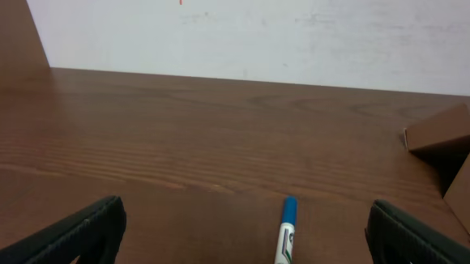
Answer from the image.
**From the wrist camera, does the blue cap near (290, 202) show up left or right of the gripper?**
right

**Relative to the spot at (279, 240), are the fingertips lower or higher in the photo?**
higher

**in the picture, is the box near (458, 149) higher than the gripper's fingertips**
yes

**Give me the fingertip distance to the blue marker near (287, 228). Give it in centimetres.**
19.4 centimetres

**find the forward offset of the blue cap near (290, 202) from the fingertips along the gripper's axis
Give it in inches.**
6.4 inches

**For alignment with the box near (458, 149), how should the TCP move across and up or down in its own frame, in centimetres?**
right by 26.9 centimetres / down by 10.7 centimetres

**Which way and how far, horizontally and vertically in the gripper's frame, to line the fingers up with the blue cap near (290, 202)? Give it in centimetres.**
right by 5.3 centimetres / down by 14.9 centimetres

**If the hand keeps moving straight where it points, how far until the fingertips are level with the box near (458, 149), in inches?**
8.2 inches

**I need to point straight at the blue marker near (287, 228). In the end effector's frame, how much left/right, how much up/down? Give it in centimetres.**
right by 4.3 centimetres / down by 14.6 centimetres

